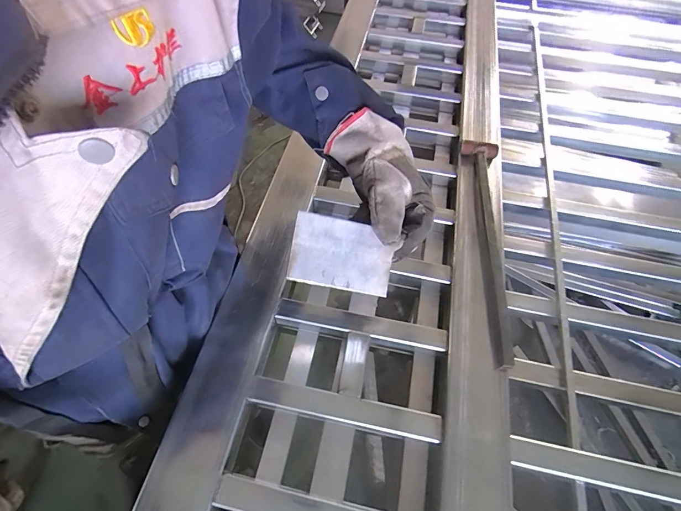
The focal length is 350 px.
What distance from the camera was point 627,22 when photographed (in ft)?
3.374

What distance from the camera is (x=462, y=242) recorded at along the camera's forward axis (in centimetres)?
56.5

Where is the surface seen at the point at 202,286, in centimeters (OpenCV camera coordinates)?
(-17.0, 3.8, 43.3)

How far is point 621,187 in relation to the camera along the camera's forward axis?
0.717 m

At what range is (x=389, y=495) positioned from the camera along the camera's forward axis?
0.522 m

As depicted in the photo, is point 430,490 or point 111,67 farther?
point 430,490

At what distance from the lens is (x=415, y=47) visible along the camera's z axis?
2.955 feet

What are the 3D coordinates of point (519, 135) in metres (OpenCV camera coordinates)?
(0.386, -0.258, 0.760)

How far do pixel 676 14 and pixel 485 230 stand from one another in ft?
3.708

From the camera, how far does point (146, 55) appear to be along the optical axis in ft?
0.643

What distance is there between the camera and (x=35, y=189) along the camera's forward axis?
16.0 cm

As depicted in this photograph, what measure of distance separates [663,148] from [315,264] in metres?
0.879

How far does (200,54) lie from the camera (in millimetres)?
246

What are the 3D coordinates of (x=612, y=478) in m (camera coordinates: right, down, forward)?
(0.314, 0.257, 0.407)

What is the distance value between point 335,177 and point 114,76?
0.521 m

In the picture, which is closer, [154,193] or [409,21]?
[154,193]

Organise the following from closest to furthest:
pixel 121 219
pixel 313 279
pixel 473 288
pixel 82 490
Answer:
pixel 121 219
pixel 313 279
pixel 473 288
pixel 82 490

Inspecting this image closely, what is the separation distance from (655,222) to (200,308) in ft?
2.550

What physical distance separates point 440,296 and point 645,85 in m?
0.921

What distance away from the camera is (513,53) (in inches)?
37.25

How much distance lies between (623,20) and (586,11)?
0.126 m

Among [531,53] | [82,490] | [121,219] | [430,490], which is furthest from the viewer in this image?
[82,490]

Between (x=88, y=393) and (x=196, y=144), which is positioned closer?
(x=196, y=144)
